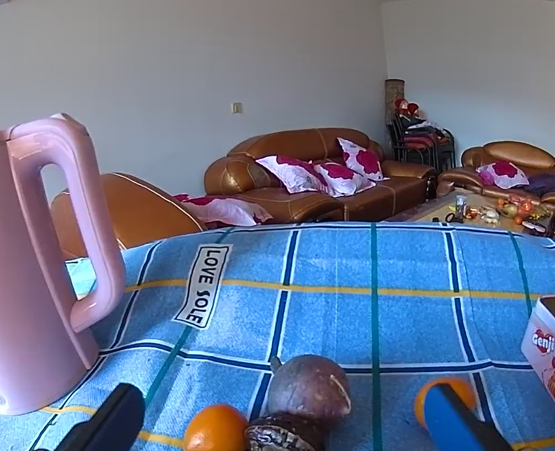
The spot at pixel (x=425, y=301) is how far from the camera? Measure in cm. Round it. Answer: 27 centimetres.
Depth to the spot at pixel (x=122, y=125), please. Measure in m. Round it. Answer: 1.99 metres.
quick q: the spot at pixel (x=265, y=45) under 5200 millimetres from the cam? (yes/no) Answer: Yes.
